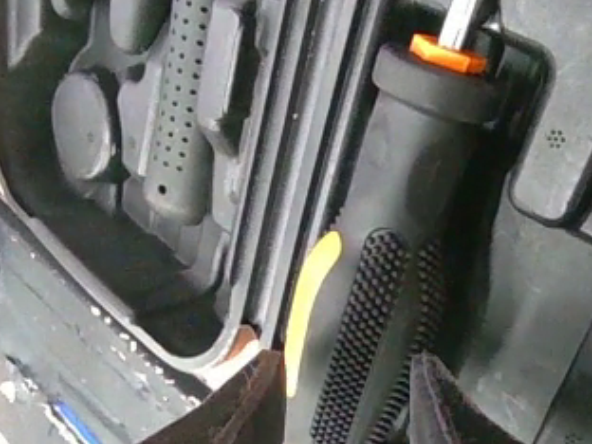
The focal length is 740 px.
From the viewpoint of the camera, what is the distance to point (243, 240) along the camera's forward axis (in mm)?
183

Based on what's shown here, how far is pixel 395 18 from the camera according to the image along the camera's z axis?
0.493ft

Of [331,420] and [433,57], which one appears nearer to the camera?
[433,57]

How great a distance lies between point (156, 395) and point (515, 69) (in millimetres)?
200

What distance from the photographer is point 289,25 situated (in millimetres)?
166

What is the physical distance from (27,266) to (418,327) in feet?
0.786

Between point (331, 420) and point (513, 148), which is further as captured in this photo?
point (331, 420)

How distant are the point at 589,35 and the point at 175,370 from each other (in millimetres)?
198

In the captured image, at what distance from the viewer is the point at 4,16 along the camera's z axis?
10.22 inches

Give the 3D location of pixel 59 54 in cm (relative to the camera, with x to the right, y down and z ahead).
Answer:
(-7.7, -5.5, 25.8)

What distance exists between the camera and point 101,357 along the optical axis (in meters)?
0.310

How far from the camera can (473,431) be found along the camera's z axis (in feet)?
0.321

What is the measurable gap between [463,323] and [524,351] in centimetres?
1.7

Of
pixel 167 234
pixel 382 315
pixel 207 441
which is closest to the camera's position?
pixel 207 441

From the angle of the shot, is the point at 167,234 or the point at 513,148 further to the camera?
the point at 167,234

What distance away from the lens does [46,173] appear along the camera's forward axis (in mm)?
274

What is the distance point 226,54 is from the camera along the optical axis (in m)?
0.183

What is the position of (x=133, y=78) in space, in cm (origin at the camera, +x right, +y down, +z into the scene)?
(-4.8, -4.3, 23.3)

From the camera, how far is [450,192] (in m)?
0.146

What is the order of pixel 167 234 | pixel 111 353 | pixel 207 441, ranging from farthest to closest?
pixel 111 353 → pixel 167 234 → pixel 207 441

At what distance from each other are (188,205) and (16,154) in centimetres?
9.0

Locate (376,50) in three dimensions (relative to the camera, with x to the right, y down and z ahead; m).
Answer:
(0.017, -0.035, 0.153)

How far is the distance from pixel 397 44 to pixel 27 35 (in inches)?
6.03
